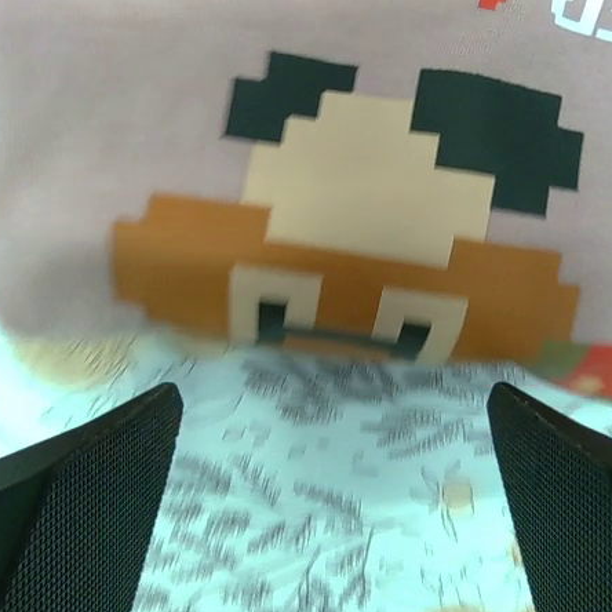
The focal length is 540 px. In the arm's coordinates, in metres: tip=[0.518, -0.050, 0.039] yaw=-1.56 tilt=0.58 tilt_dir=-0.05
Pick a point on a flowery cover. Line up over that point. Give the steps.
Flowery cover: at (335, 517)
Spot straight below the gripper: (331, 366)
Offset right in the picture ≈ 0.001 m
Offset up in the picture ≈ -0.057 m
Picture right, in the arm's axes = (cos(yaw), sin(yaw)) = (cos(-1.56), sin(-1.56)) = (0.011, -1.000)
Picture up, in the arm's axes = (-sin(yaw), cos(yaw)) = (1.000, 0.011)
Move = offset right × picture right + offset up × picture up = 0.001 × (0.011, -1.000) + (-0.057) × (1.000, 0.011) = (-0.057, -0.002) m
Target = tip + move = (0.518, -0.050) + (-0.057, -0.002) = (0.461, -0.052) m
Length of the move = √((-0.057)² + (-0.002)²) = 0.057 m
Lined up already (within 0.02 m)? 0.057 ≥ 0.02, so no
